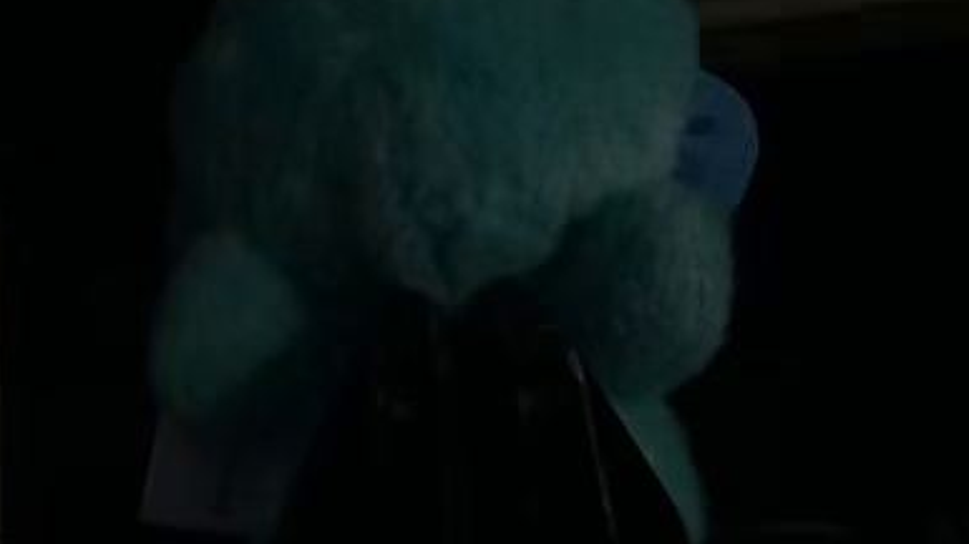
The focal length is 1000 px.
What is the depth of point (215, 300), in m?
0.114
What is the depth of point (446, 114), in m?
0.104
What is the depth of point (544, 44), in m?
0.112
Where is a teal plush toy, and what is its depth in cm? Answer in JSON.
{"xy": [436, 96], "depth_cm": 10.5}
